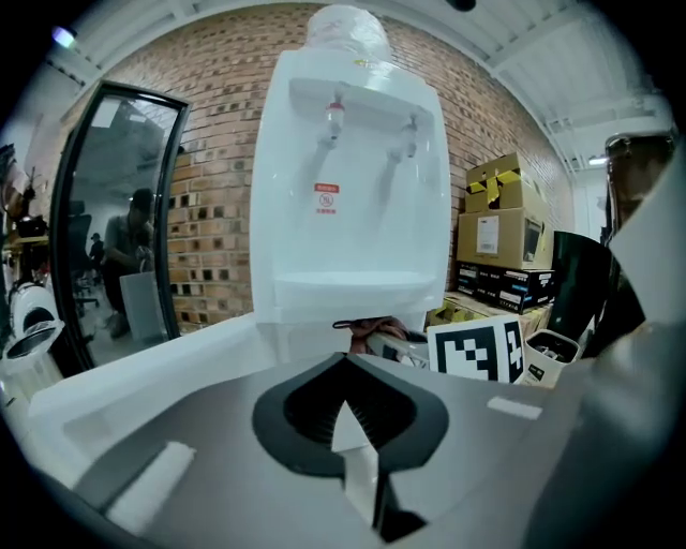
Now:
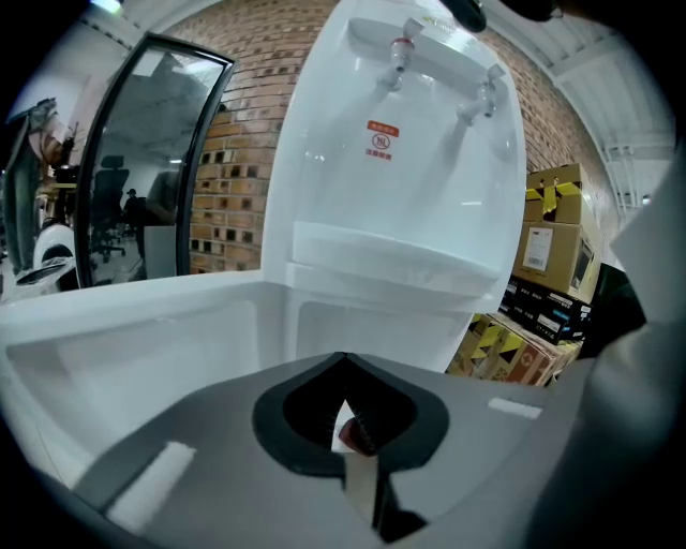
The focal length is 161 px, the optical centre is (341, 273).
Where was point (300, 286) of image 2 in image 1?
[286, 321]
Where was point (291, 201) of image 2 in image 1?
[268, 263]
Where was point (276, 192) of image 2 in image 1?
[256, 258]
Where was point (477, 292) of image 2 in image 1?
[419, 297]
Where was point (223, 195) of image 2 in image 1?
[194, 238]
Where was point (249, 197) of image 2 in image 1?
[219, 237]
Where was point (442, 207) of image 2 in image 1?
[381, 239]
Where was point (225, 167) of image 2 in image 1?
[192, 210]
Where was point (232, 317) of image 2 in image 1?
[240, 354]
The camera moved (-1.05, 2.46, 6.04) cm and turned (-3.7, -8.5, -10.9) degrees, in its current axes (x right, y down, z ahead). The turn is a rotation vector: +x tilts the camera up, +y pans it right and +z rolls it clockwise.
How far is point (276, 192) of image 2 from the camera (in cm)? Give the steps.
In image 1: (256, 258)
Lens distortion: too large to triangulate
Depth by eye ~ 12.4 cm
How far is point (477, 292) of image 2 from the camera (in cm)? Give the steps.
In image 1: (419, 297)
Lens distortion: too large to triangulate
Depth by eye ~ 14.9 cm
